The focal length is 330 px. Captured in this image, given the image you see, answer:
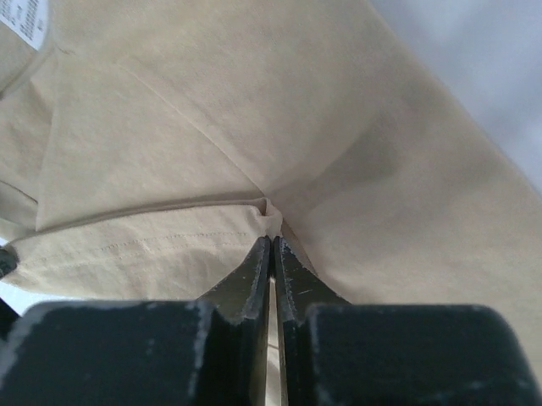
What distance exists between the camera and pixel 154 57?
0.493ft

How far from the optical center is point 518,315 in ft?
0.468

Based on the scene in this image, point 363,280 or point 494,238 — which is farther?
point 363,280

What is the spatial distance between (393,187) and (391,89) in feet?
0.133

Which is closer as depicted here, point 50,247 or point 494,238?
point 494,238

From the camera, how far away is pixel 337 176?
14.9cm

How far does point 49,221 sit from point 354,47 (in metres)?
0.183

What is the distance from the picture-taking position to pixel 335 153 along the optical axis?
0.144 metres

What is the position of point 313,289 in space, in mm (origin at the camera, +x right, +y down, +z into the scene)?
(10, 22, 86)

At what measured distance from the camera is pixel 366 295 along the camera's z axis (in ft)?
0.538

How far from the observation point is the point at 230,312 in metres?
0.069

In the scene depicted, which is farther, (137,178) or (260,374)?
(137,178)

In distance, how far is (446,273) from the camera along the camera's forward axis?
0.145 m

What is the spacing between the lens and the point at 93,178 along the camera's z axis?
0.174 meters

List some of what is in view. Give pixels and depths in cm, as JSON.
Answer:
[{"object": "small white neck label", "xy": [25, 21], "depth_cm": 15.7}]

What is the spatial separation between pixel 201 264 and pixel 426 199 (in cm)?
11.3

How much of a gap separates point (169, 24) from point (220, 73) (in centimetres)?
3.0

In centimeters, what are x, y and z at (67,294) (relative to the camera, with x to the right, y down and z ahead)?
(-12.3, 5.3, 19.4)
